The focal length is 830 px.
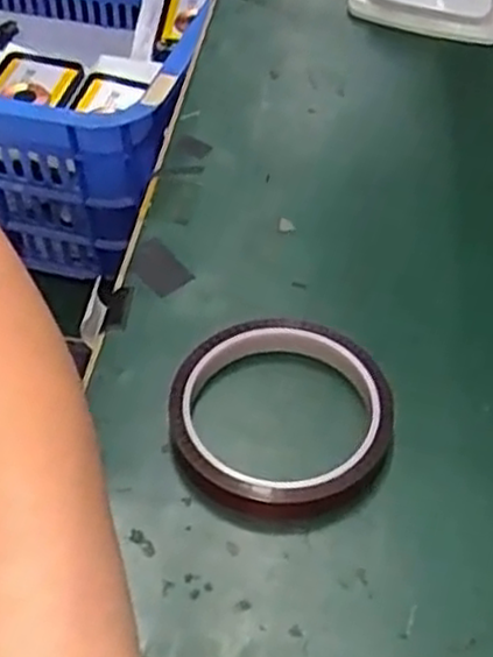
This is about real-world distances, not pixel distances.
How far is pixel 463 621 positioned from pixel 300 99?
325mm

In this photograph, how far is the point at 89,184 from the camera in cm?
62.3

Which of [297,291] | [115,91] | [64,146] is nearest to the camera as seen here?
[297,291]

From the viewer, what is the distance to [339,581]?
312 mm

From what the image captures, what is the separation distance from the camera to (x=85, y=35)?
3.139 feet

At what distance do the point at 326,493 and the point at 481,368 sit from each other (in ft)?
0.32

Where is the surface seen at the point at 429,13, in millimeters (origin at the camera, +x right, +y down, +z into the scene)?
(123, -212, 555)

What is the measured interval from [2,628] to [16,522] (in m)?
0.04

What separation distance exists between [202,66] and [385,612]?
14.57 inches

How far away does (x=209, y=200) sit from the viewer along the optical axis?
0.46 m

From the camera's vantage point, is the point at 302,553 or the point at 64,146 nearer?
the point at 302,553

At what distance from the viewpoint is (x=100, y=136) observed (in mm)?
585

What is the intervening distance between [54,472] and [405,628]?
0.14 meters

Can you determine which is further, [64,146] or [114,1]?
[114,1]

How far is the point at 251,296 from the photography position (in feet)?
1.32

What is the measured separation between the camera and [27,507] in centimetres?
25.8

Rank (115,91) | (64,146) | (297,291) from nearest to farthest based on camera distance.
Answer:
(297,291) < (64,146) < (115,91)

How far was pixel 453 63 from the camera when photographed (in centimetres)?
55.7

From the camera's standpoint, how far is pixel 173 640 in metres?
0.30

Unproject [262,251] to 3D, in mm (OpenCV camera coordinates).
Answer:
(8, -40, 427)

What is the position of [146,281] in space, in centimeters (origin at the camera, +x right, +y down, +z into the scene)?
(-5.0, -2.4, 41.4)

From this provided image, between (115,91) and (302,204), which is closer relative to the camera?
(302,204)

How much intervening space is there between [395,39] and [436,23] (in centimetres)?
2.9
